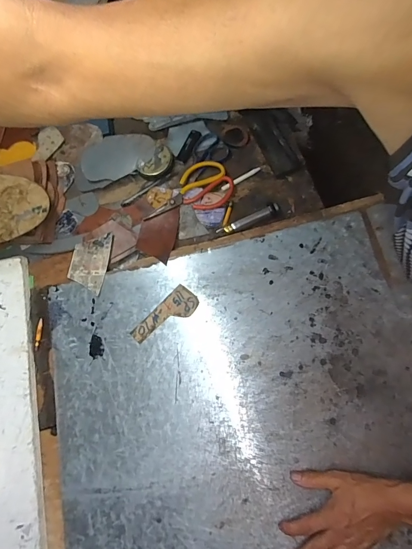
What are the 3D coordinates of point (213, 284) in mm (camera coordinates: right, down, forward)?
(14, 17, 592)

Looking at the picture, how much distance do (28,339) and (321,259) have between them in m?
0.526

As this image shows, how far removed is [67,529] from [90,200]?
56.7 cm

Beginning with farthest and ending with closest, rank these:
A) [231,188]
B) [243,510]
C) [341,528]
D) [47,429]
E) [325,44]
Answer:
[231,188] → [47,429] → [243,510] → [341,528] → [325,44]

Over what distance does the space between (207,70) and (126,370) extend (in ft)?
1.577

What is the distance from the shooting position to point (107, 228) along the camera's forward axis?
656 mm

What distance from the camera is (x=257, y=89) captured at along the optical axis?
0.718 feet

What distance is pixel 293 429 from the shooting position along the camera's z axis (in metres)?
0.512

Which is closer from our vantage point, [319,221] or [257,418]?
[257,418]

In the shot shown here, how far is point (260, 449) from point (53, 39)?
541mm

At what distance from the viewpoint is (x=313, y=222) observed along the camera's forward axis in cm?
59.1

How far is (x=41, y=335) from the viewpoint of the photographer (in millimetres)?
603

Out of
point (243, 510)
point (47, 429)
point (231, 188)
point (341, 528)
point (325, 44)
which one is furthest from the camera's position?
point (231, 188)

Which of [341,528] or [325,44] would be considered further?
[341,528]

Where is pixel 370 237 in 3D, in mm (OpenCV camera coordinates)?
(275, -62, 566)

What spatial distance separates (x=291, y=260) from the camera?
0.583 metres

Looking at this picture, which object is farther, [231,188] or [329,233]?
[231,188]

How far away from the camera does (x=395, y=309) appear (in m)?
0.538

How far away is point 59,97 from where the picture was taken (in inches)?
9.77

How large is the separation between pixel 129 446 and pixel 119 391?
3.37 inches

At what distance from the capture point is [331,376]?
528mm

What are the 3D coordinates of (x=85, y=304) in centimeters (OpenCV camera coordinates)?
(-21.8, 5.5, 61.2)

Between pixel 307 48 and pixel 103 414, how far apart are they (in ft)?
1.826
